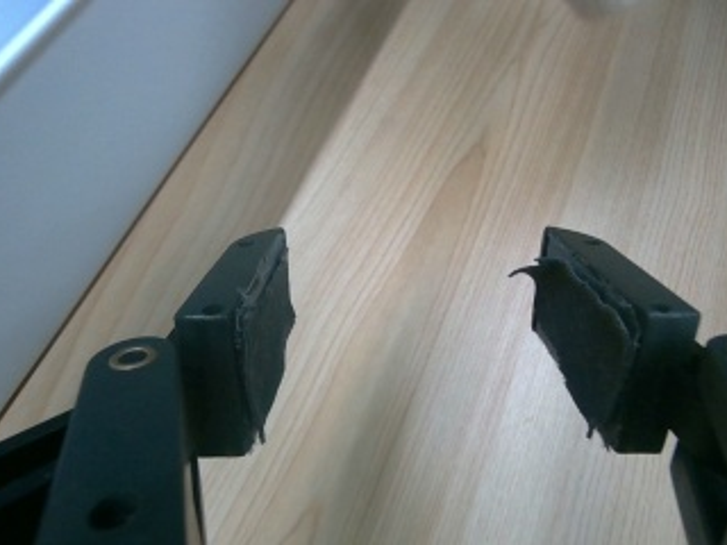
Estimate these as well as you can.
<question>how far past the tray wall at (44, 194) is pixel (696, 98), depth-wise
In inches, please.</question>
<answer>About 3.4 in.</answer>
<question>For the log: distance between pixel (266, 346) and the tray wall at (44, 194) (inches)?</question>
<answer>About 3.0 in.</answer>
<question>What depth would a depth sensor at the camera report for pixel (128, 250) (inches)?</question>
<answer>About 6.6 in.</answer>
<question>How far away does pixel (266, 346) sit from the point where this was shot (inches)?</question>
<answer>About 3.4 in.</answer>
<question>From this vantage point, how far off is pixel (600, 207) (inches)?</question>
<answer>About 7.3 in.</answer>
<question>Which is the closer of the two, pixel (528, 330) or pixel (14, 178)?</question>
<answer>Pixel (14, 178).</answer>
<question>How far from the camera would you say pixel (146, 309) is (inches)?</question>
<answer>About 6.4 in.</answer>
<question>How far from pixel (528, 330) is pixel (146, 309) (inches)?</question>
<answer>About 5.0 in.</answer>
